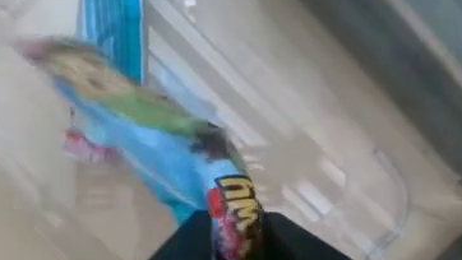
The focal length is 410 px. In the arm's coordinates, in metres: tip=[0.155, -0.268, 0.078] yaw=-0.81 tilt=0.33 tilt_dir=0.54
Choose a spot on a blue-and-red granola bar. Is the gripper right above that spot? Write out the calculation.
Blue-and-red granola bar: at (221, 231)
Spot straight below the gripper: (237, 242)
Error right in the picture ≈ -0.006 m
Error up in the picture ≈ 0.005 m
Picture right, in the arm's axes = (cos(yaw), sin(yaw)) = (cos(-0.81), sin(-0.81)) = (0.689, -0.724)
Picture up, in the arm's axes = (-sin(yaw), cos(yaw)) = (0.724, 0.689)
Move = error right × picture right + error up × picture up = -0.006 × (0.689, -0.724) + 0.005 × (0.724, 0.689) = (-0.001, 0.008) m
New position = tip + move = (0.155, -0.268) + (-0.001, 0.008) = (0.154, -0.260) m
Distance to move = √((-0.001)² + 0.008²) = 0.008 m
Lined up (within 0.02 m)? 0.008 < 0.02, so yes
